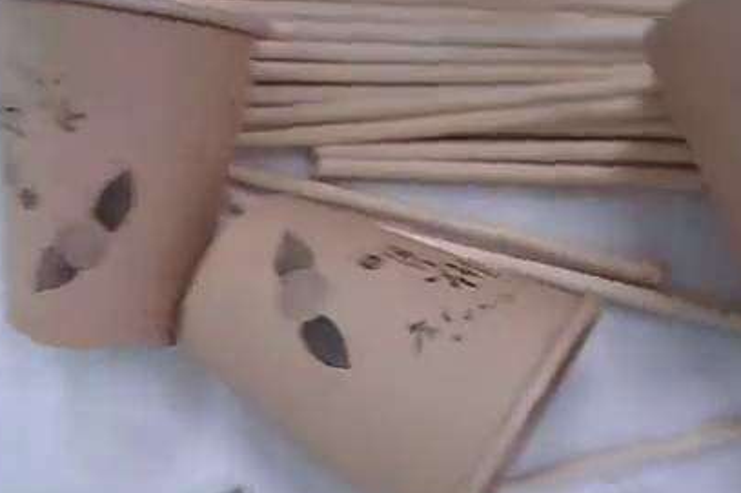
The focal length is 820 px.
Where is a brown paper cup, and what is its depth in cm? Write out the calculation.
Position in the image: (121, 90)
Opposite edges: (1, 158), (223, 188)
Size in the image = sqrt((223 - 1)^2 + (188 - 158)^2) = 224 px
Actual size: about 5.1 cm
Depth = focal length * actual size / size in the image = 820 * 5.1 / 224 = 18.7 cm
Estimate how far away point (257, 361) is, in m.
0.18
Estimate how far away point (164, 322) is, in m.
0.20
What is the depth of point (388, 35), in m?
0.22
